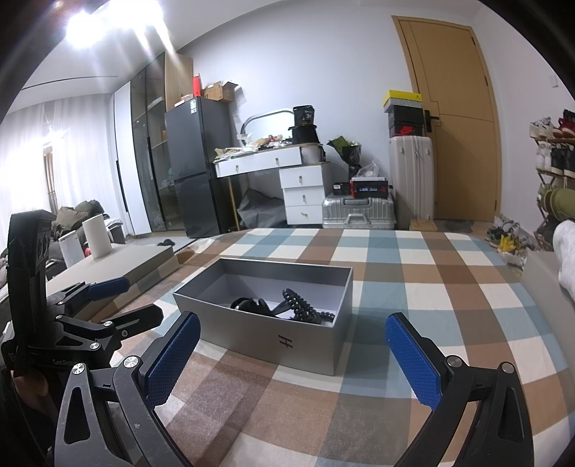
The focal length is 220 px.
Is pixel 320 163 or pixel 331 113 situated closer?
pixel 320 163

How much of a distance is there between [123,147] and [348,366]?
11.029 feet

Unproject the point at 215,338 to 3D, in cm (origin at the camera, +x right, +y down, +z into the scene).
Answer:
(-8.7, 9.9, 22.1)

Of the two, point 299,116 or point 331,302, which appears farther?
point 299,116

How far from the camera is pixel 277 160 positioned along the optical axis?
1608 mm

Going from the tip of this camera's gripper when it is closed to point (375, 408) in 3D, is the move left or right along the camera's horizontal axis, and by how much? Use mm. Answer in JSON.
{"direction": "right", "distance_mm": 64}

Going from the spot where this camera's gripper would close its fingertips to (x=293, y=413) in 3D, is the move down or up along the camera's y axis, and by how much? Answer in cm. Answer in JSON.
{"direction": "down", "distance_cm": 9.8}

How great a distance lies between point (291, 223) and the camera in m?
1.835

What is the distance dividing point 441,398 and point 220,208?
2.173 m

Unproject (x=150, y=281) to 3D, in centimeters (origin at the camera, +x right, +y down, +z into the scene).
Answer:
(-29.1, 6.5, 37.8)

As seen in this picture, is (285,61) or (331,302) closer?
(331,302)

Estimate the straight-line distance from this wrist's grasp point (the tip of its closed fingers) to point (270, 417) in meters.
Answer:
0.104

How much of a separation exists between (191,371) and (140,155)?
2.948 meters

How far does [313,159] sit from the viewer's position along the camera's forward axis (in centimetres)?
158.5

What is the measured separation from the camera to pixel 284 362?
0.192 metres

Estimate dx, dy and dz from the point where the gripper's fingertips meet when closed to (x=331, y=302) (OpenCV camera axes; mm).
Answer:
(44, 27, 130)

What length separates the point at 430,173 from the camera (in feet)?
4.091

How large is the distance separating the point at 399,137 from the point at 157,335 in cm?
158.4

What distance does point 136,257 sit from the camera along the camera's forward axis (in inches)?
16.39

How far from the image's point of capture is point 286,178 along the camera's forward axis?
5.449 feet

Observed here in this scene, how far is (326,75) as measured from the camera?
1.563 m

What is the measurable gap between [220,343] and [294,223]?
5.356 feet

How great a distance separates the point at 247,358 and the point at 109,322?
14.3 centimetres

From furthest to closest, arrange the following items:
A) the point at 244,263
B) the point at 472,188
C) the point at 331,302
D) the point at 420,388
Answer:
the point at 472,188 → the point at 244,263 → the point at 331,302 → the point at 420,388

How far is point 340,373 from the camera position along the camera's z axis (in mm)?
178

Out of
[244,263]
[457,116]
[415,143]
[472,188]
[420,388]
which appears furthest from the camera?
[472,188]

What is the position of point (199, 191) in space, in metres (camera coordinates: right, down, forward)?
(-0.914, -0.556, 1.947)
